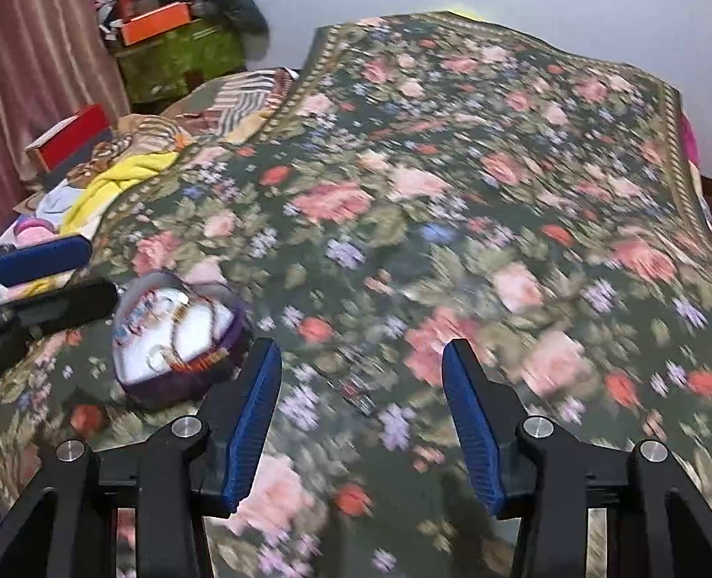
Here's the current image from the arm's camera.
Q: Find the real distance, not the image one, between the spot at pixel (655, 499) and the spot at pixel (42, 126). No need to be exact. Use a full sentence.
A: The spot at pixel (655, 499) and the spot at pixel (42, 126) are 203 centimeters apart.
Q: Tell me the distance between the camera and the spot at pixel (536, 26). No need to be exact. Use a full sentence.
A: The camera's distance to the spot at pixel (536, 26) comes out to 112 centimeters.
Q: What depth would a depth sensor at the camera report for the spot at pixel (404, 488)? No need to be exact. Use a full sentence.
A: Judging by eye, the spot at pixel (404, 488) is 19 centimeters from the camera.
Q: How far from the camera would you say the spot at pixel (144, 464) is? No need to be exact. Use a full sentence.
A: Measured from the camera, the spot at pixel (144, 464) is 7 centimeters away.
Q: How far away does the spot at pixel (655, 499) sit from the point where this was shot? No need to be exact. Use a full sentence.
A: The spot at pixel (655, 499) is at a depth of 5 centimeters.
